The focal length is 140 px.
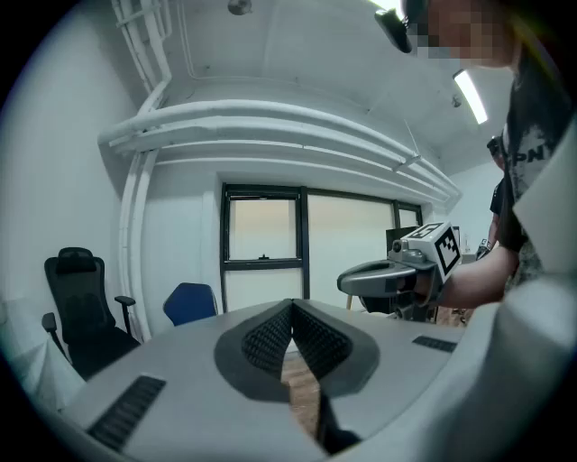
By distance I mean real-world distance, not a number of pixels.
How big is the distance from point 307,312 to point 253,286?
1.501 m

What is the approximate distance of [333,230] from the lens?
1688 millimetres

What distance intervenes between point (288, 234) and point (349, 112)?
1.777m

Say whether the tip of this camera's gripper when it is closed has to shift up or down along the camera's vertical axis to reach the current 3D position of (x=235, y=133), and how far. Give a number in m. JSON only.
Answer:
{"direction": "up", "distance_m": 0.837}

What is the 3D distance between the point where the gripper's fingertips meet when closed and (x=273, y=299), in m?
1.544

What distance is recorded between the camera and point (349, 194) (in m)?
1.763

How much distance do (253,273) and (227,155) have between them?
4.140 feet

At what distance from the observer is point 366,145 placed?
110.1 centimetres

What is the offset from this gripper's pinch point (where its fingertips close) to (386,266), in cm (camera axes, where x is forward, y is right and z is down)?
(9.5, 16.2, 0.8)

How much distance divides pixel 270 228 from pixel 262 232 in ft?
0.333

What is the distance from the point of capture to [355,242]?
175.2 cm

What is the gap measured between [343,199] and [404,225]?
1.350 meters

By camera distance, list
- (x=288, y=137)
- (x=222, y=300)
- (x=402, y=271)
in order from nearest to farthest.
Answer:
(x=402, y=271), (x=288, y=137), (x=222, y=300)

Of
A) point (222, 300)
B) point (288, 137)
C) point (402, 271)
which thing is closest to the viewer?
point (402, 271)

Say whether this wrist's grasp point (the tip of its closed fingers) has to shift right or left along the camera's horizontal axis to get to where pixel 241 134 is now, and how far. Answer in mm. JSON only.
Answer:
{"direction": "left", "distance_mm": 394}

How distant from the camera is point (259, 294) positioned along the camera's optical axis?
143.4 centimetres

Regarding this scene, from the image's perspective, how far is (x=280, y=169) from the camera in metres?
1.276

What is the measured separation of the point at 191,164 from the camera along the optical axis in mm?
1096

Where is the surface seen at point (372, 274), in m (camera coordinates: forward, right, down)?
(0.174, 0.121, 0.063)

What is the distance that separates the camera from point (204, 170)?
3.666ft

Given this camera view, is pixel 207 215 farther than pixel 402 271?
Yes

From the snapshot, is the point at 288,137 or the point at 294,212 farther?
the point at 294,212

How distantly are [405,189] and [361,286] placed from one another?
95.07 inches

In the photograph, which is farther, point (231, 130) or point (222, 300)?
point (222, 300)

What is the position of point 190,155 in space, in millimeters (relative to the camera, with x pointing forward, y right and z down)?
(1095, -993, -767)

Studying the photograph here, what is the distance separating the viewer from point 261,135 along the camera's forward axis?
96.8 centimetres

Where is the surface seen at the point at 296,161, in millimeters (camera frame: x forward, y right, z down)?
(1321, 74, -722)
